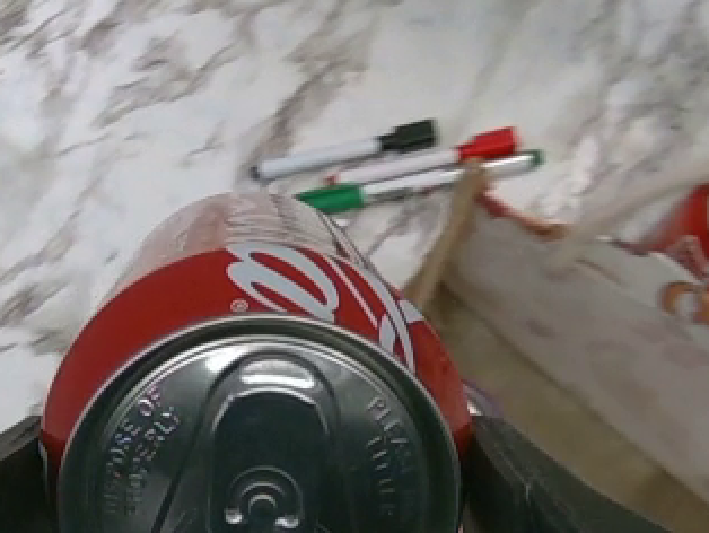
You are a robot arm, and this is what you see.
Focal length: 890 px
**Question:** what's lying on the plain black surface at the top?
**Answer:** the surface is white with grey marbling, not black; markers are on it

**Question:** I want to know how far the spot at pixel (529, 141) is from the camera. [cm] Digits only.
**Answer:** 50.4

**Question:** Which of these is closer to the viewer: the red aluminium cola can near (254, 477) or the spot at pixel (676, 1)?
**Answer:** red aluminium cola can near (254, 477)

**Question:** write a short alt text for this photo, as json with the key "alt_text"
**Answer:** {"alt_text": "a red soda can held close to the camera, with markers on a marbled surface and an open bag to the right"}

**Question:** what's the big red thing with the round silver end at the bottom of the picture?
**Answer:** it's a soda can, seen from its top end.

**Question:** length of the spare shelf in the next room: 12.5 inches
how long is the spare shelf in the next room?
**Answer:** 12.5 inches

